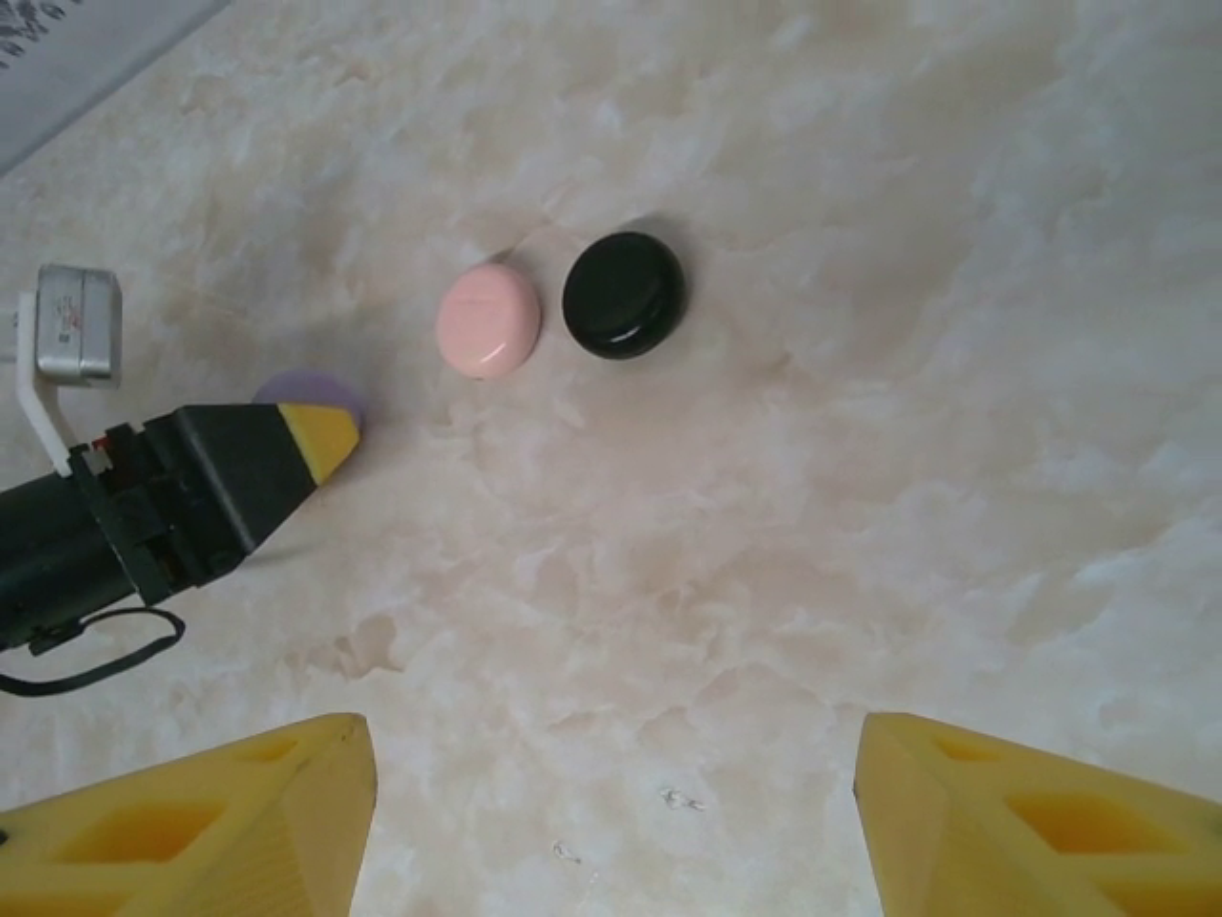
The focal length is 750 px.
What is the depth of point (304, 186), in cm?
42.1
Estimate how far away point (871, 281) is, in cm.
25.2
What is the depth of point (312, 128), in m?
0.425
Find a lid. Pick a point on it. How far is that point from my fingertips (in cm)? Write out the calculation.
Where the fingertips would meet: pixel (616, 750), depth ≈ 9.3 cm
Lid: pixel (625, 287), depth ≈ 27.7 cm
Ahead = object depth - fingertip depth = 27.7 - 9.3 = 18.4 cm
Right of the fingertips ≈ 0.4 cm
Down from the fingertips ≈ -10.1 cm
Distance = √(ahead² + right² + down²) = √(18.4² + 0.4² + (-10.1)²) = 21.0 cm
